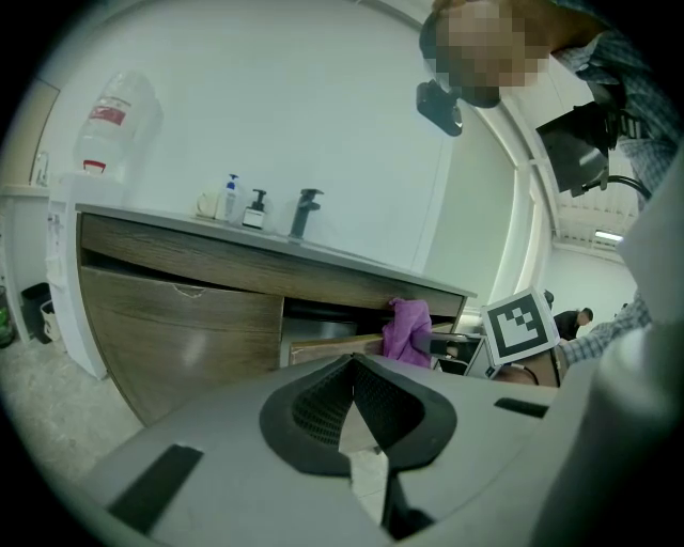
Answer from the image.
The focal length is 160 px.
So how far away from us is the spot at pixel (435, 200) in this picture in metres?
0.807
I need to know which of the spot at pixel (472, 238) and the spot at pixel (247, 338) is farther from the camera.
spot at pixel (472, 238)
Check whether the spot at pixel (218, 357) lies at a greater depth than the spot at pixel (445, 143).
no
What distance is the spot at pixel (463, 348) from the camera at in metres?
0.164
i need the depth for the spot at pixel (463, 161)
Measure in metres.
0.941
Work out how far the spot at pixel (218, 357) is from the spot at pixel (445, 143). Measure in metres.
1.343
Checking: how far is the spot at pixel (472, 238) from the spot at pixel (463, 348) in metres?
1.389
